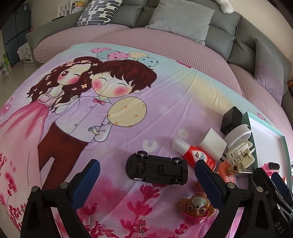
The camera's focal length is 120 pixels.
1. Compute the depth of the upside-down black toy car seen at (156, 168) in camera coordinates.
approximately 0.126 m
2. When you look at this picture and think about how far things are from the camera, which would you say is nearer, the spot at pixel (106, 148) or the spot at pixel (156, 96)?
the spot at pixel (106, 148)
3. The spot at pixel (151, 132) is how far from the camera?
approximately 0.178 m
